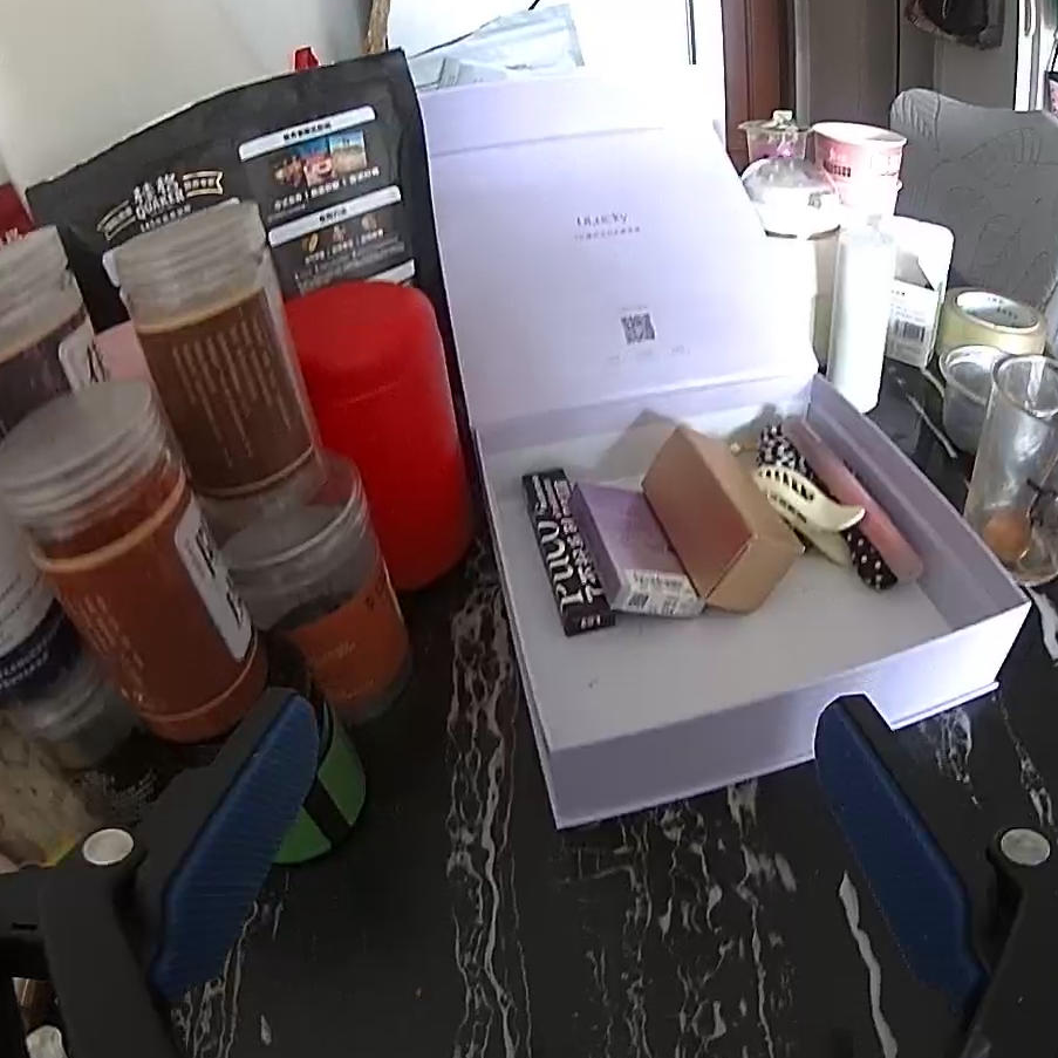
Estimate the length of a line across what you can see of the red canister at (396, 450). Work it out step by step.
Physical span ≈ 16.3 cm
Edges: (352, 282), (431, 581)
Span in pixels = √((431 − 352)² + (581 − 282)²) = 309 px
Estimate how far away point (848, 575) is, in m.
0.363
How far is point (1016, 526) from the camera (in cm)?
32.3
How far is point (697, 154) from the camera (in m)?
0.478
